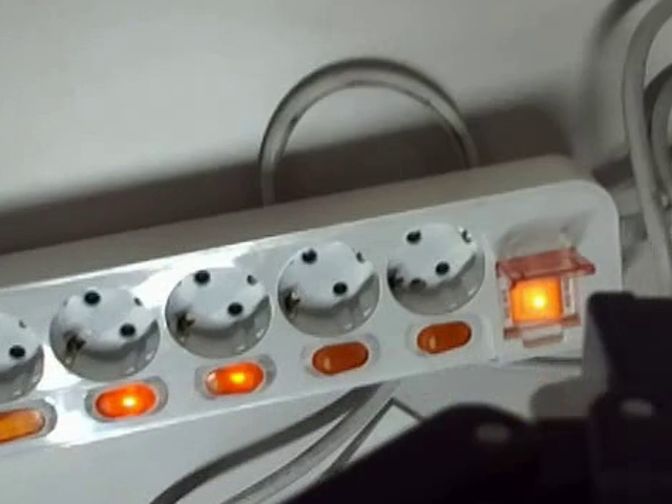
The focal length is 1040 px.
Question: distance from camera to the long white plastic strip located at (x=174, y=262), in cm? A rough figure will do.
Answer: Looks like 39 cm.

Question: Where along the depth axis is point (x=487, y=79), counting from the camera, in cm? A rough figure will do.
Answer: 43 cm from the camera.

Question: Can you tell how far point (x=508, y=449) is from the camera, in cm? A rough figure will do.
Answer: I'd say 12 cm.

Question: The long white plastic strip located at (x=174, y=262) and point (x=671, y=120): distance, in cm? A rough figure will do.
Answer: ~22 cm

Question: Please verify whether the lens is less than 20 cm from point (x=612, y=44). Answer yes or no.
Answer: no

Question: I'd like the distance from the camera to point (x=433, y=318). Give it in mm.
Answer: Somewhere near 410 mm.

